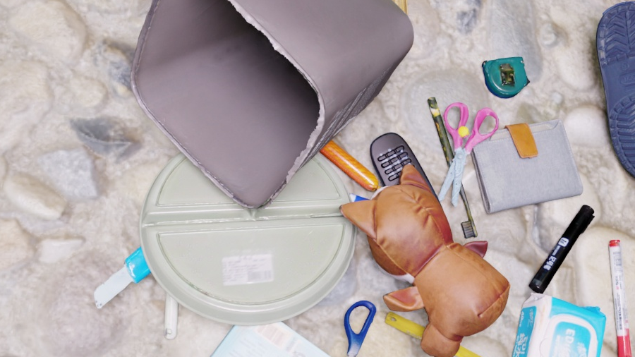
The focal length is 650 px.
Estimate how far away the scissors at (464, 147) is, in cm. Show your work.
Opposite edges: (490, 108), (440, 201)
Real size across the line of sight ≈ 12.9 cm
Size in pixels = √((490 − 440)² + (201 − 108)²) = 106 px
Depth = focal length × real size ÷ size in pixels = 650 × 12.9 ÷ 106 = 79.1 cm
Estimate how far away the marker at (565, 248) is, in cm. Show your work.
Opposite edges: (590, 207), (533, 292)
Real size across the line of sight ≈ 12.7 cm
Size in pixels = √((590 − 533)² + (292 − 207)²) = 102 px
Depth = focal length × real size ÷ size in pixels = 650 × 12.7 ÷ 102 = 80.9 cm
